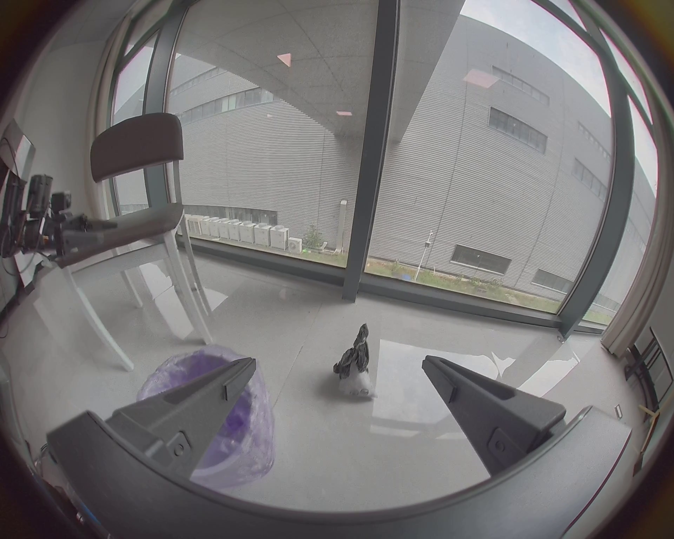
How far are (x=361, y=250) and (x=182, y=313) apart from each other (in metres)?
0.813

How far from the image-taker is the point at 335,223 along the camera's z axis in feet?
2.759

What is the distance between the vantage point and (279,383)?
48.4 centimetres

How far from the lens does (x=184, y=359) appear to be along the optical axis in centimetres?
27.5

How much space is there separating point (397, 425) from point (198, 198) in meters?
1.505

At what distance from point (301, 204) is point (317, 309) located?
0.494 m

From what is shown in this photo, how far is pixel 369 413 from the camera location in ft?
1.402

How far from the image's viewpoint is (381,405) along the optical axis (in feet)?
1.471

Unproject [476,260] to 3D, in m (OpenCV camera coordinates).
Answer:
(0.662, -0.043, 0.717)

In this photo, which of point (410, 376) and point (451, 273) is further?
point (451, 273)

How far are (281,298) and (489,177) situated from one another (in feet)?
3.396

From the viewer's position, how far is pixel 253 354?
556mm

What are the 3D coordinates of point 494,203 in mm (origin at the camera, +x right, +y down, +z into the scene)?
(669, -281, 582)

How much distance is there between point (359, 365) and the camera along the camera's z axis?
42.8 centimetres

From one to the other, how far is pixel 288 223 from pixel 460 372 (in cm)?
93.4

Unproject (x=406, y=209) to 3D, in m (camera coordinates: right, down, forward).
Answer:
(0.302, -0.255, 0.718)

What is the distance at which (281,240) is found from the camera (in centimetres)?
96.1

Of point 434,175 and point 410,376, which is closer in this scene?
point 410,376

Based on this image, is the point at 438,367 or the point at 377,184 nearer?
the point at 438,367

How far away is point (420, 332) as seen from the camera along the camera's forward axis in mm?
683

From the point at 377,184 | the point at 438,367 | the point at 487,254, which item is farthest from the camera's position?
the point at 487,254

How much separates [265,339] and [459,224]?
2.967ft

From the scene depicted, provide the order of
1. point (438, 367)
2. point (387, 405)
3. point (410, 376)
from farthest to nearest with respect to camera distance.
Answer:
point (410, 376) > point (387, 405) > point (438, 367)
